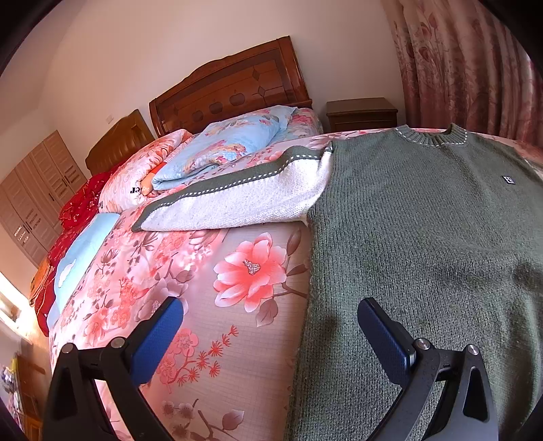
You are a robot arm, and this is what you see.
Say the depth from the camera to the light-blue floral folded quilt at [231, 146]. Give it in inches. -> 28.7 inches
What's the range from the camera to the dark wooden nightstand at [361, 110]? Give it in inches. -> 39.5 inches
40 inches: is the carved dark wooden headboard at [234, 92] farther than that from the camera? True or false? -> true
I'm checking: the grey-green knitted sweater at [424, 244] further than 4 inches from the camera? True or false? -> true
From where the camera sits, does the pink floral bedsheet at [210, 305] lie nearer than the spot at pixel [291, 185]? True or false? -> true
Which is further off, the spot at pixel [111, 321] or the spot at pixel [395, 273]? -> the spot at pixel [111, 321]
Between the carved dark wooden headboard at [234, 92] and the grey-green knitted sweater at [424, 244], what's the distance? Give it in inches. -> 64.8 inches
